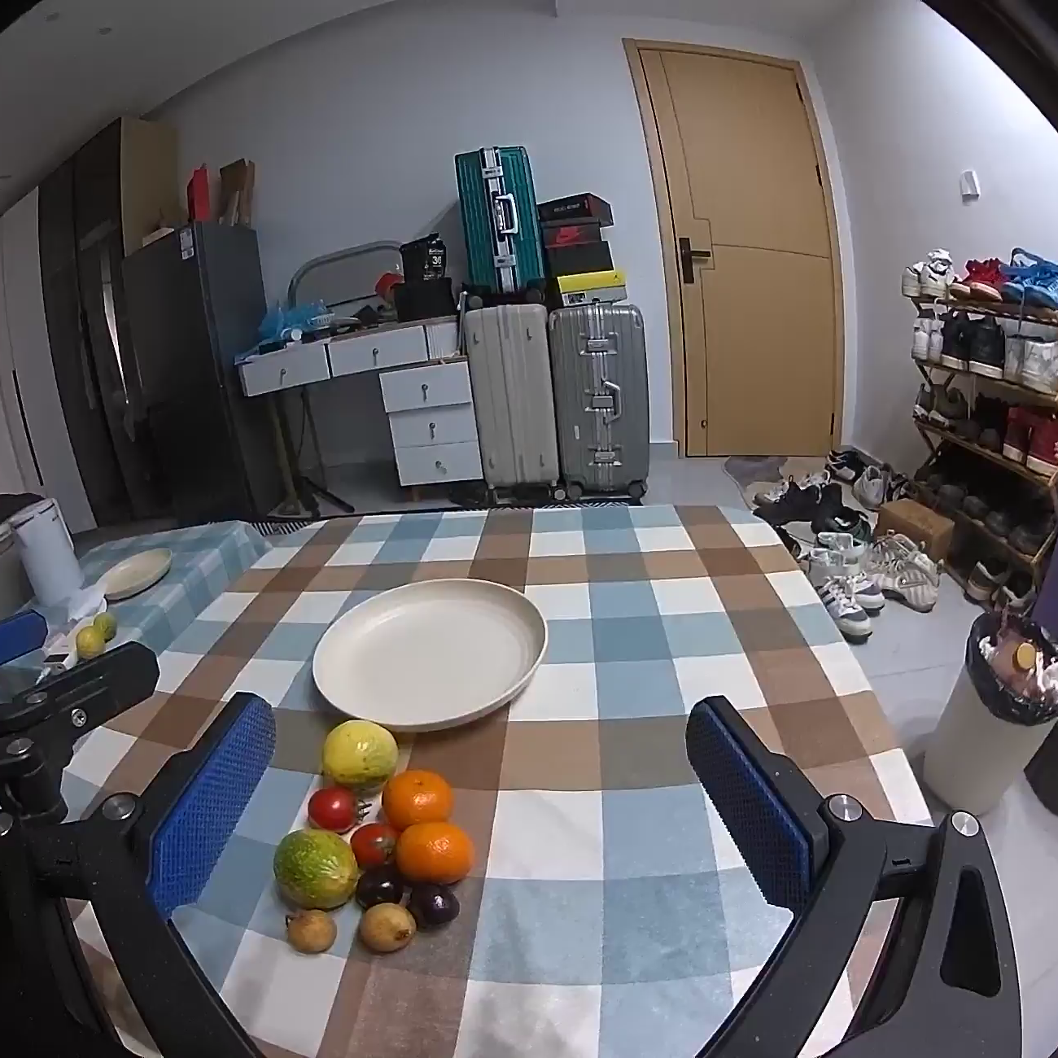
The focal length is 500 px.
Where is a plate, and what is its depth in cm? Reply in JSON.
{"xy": [427, 655], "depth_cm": 42.9}
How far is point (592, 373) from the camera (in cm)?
168.0
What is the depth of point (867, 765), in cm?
24.5
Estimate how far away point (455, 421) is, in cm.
187.2
